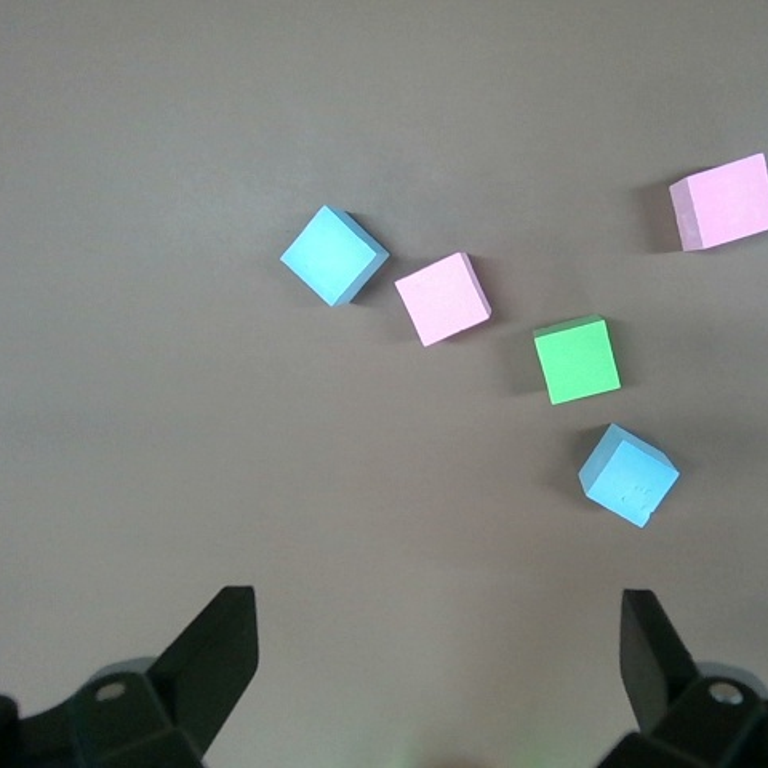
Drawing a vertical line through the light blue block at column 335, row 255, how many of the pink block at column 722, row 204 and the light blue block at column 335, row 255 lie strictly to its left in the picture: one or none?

none

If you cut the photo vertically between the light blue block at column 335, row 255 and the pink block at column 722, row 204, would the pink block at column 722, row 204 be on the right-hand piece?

yes

